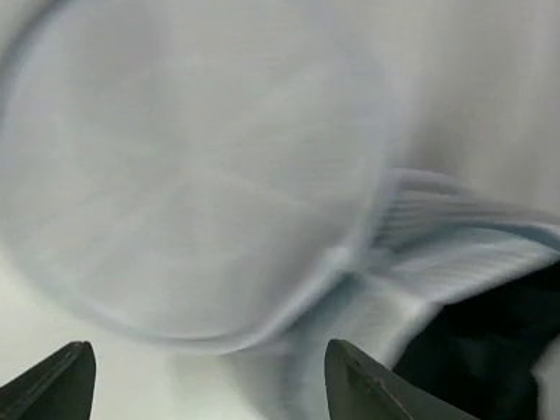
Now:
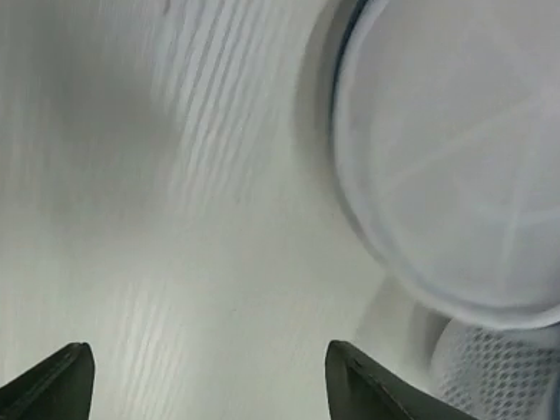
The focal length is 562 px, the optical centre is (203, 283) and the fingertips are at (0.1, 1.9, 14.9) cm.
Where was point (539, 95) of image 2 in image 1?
[186, 169]
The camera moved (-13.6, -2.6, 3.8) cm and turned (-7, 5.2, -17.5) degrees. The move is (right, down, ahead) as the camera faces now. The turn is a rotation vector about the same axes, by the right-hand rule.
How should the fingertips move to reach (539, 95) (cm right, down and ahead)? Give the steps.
Match in image 1: (186, 169)
Lens distortion: small
Without the rotation = (186, 169) rotated by (7, -5.2, 17.5) degrees = (181, 88)
Disparity in x = 181 - 539 = -358 px
Pixels from centre = 181 - 203 = -22 px
Depth = (focal length · move right - pixels from centre · move ahead) / disparity = (562 · (-13.6) - (-22) · 3.8) / (-358) = (-7643.2 - (-83.6)) / (-358) = -7559.6 / (-358) = 21.1 cm
Right of the camera ≈ 12.8 cm
Down from the camera ≈ -7.2 cm
From the fingertips = (right, down, depth) - fingertips = (12.8, -7.2, 21.1) - (0.1, 1.9, 14.9) = (12.7, -9.1, 6.2) cm
Would the fingertips close on that exact spot? no
